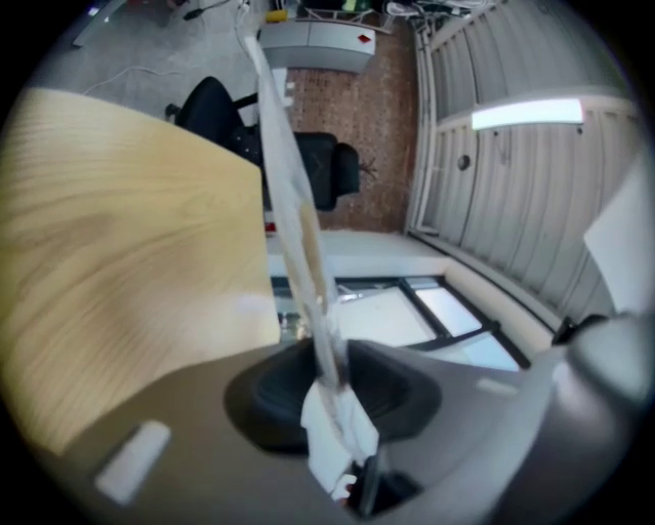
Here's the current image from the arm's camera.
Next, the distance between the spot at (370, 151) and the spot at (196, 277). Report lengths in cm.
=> 268.3
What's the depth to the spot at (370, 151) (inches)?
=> 80.0
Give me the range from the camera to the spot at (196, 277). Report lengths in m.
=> 0.154
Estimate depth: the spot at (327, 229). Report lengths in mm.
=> 2505
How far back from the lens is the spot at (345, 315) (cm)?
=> 138.5
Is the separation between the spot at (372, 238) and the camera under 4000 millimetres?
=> yep
